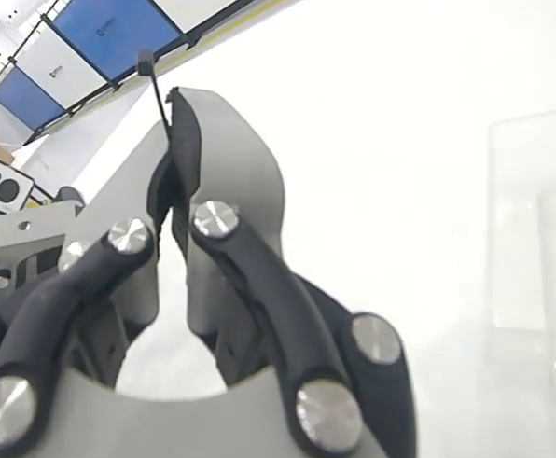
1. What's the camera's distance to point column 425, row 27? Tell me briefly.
About 34.7 cm from the camera.
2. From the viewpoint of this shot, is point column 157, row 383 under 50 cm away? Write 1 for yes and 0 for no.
1
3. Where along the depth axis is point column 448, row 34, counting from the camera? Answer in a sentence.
I'd say 32.7 cm.
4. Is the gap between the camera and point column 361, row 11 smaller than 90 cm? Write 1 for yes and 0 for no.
1
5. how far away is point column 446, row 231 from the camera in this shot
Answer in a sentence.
That's 23.6 cm.
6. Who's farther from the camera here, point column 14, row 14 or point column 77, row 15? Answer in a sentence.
Point column 14, row 14 is more distant.
